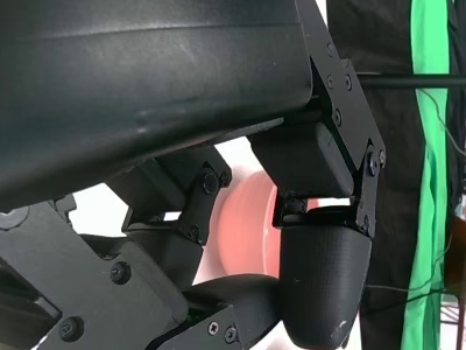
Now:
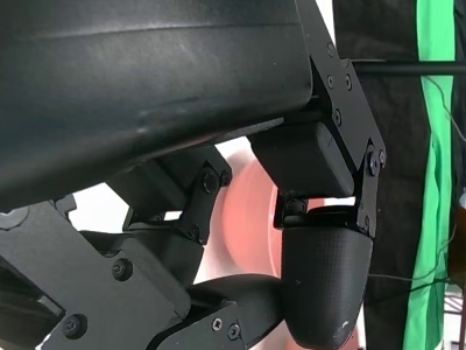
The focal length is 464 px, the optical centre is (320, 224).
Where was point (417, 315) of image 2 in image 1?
[414, 326]
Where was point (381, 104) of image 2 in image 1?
[376, 116]
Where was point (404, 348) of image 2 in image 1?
out of view
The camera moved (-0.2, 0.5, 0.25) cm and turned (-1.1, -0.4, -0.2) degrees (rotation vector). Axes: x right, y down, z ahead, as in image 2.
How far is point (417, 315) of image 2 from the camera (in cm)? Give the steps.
In image 1: (414, 326)
Lens distortion: small
With the camera's turn undone = (414, 326) rotated by (1.1, 0.4, 0.2) degrees = (417, 317)
Parallax in y = 317 - 315 = 2 px, too small to triangulate
Depth ≈ 105.8 cm
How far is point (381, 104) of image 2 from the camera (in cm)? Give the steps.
In image 1: (376, 116)
Lens distortion: small
With the camera's turn undone = (376, 116) rotated by (1.1, 0.4, 0.2) degrees = (380, 107)
Parallax in y = 107 - 104 = 3 px, too small to triangulate
Depth ≈ 87.4 cm
